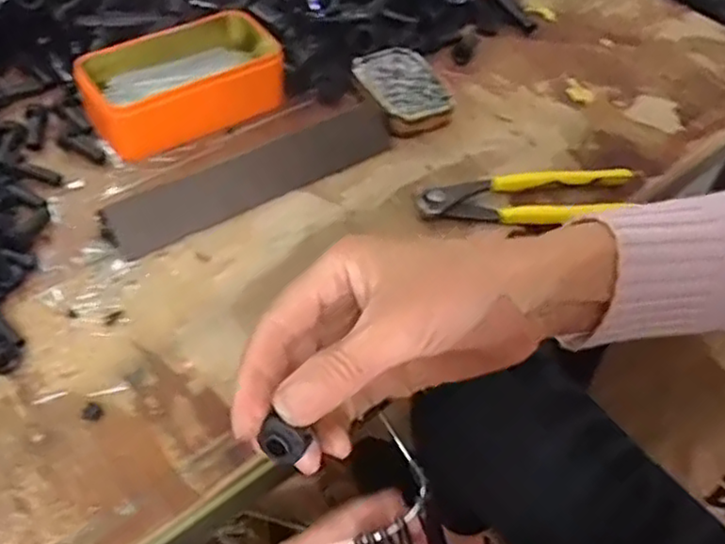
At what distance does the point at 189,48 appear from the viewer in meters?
0.550

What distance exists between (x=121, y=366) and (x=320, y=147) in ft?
0.695

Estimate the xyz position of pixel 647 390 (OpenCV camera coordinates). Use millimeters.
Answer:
(306, 127, 738)

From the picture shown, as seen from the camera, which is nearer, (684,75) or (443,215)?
(443,215)

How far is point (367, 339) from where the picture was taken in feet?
0.837

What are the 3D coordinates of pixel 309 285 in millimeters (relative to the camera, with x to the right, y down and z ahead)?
(-21, 5, 272)

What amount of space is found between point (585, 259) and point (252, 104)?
0.333m

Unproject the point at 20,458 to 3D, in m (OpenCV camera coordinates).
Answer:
(-0.180, 0.098, 0.359)

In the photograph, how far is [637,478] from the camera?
48.0 centimetres

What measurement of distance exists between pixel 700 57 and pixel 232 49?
1.397 ft

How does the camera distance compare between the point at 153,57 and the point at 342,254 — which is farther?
the point at 153,57

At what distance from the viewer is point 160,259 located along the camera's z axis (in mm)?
448

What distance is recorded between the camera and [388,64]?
0.566 meters

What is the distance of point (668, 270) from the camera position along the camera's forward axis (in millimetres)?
289

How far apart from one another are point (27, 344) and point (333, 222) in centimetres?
20.9

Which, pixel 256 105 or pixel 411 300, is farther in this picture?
pixel 256 105

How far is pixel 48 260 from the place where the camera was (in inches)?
17.29

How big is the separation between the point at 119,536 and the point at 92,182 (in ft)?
0.834

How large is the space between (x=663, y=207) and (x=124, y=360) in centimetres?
30.0

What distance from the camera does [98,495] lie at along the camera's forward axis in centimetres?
35.0

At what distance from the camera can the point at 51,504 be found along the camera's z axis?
34.5 cm

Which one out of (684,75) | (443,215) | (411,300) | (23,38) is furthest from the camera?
(684,75)

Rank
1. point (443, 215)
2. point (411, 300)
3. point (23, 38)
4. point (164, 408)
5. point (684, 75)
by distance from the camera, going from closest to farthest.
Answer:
point (411, 300) → point (164, 408) → point (443, 215) → point (23, 38) → point (684, 75)
